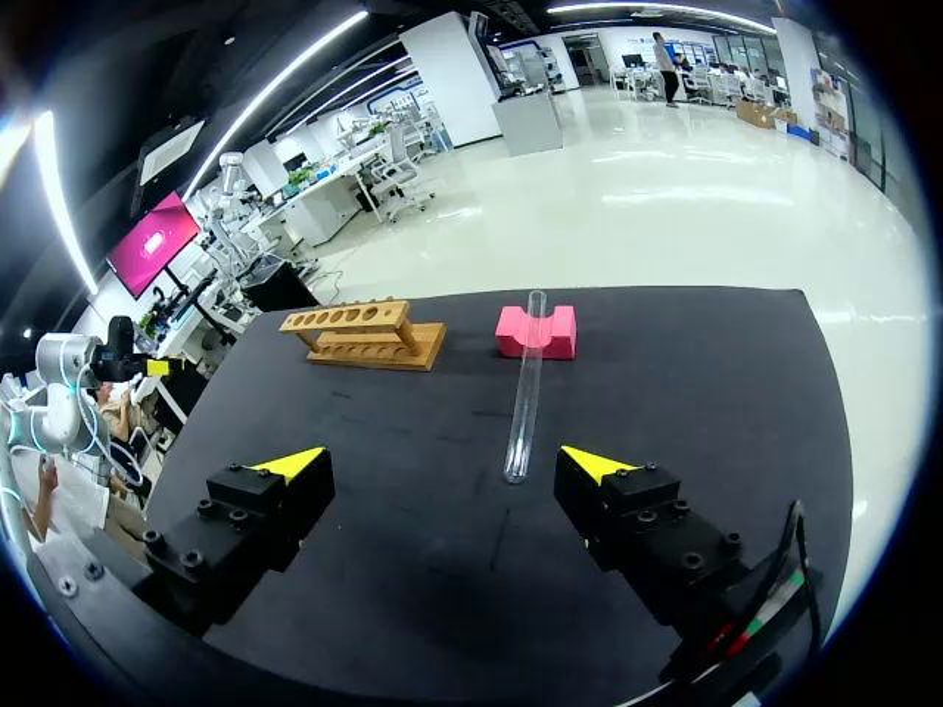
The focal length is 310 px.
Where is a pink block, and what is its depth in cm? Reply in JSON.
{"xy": [557, 330], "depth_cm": 29.2}
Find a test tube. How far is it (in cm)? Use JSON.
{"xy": [532, 360], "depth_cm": 30.8}
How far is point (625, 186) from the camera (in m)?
2.041
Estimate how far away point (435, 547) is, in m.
0.228
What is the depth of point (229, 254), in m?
2.585
